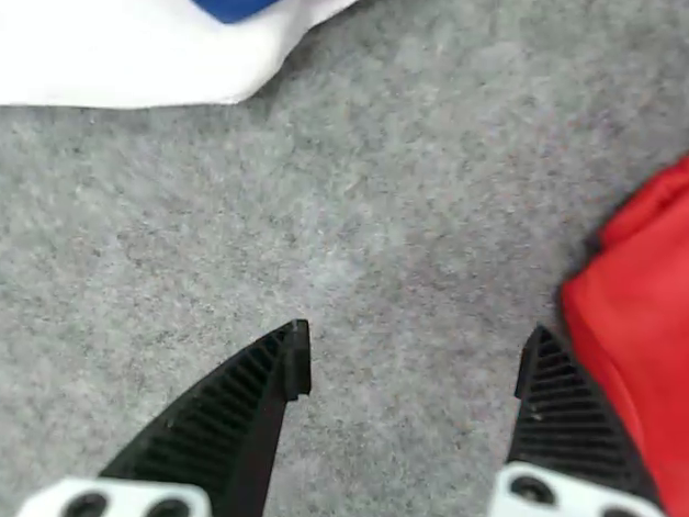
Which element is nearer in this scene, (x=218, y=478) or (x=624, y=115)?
(x=218, y=478)

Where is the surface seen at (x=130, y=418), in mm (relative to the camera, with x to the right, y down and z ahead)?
(-77, 58, 179)

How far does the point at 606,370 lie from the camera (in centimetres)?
15.1

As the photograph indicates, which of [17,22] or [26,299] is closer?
[17,22]

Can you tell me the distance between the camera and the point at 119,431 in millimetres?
180

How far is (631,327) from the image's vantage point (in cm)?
14.5

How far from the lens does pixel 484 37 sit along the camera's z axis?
14.6cm

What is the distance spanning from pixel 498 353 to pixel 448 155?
0.073 meters

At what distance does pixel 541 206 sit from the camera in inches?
6.39

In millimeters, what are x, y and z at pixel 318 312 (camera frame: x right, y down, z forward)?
(-9, 18, 170)

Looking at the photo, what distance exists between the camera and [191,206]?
0.519 feet

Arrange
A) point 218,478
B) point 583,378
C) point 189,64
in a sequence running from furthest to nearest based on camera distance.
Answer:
point 189,64 → point 583,378 → point 218,478

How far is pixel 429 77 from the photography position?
149mm

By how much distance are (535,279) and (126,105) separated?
138 millimetres

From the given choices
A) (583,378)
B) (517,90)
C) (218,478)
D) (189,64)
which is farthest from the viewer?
(517,90)

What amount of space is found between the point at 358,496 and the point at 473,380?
0.065 meters

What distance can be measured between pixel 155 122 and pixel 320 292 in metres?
0.074

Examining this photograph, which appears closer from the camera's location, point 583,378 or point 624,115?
point 583,378

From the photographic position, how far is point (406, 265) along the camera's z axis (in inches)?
6.55

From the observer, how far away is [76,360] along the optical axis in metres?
0.172

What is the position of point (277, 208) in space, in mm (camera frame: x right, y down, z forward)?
(-22, -16, 159)

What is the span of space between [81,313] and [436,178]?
0.126m

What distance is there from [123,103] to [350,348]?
0.344ft
